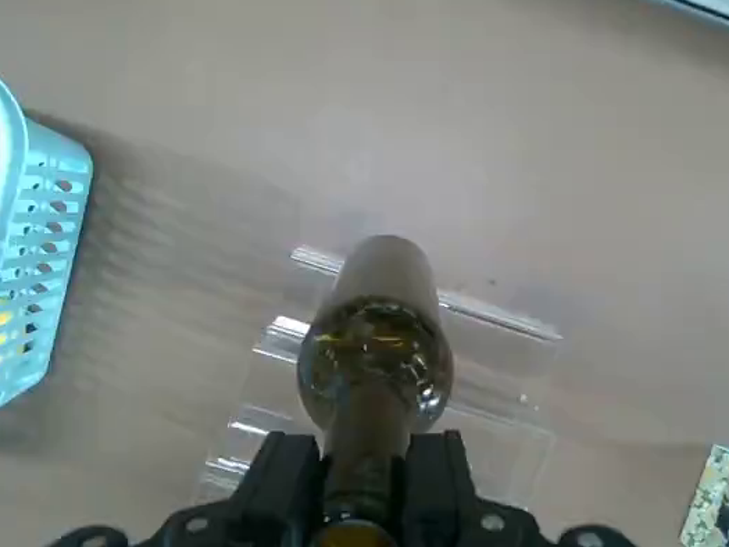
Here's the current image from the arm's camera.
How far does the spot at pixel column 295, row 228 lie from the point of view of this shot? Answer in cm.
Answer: Roughly 55.2 centimetres from the viewpoint.
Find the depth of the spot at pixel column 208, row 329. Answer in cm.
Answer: Roughly 56.2 centimetres from the viewpoint.
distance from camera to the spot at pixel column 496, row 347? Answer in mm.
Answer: Close to 560 millimetres.
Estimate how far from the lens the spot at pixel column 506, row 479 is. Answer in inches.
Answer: 22.6 inches, roughly.
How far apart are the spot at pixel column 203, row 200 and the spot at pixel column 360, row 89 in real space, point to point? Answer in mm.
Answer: Approximately 192 millimetres.
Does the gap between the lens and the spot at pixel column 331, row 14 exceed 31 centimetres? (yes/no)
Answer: yes
